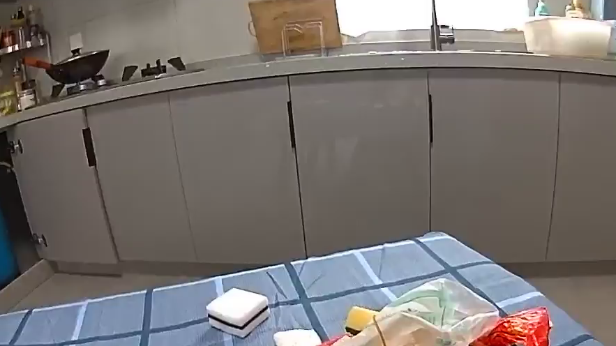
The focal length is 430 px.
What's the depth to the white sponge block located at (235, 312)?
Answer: 479 mm
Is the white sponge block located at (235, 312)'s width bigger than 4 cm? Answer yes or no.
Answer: yes
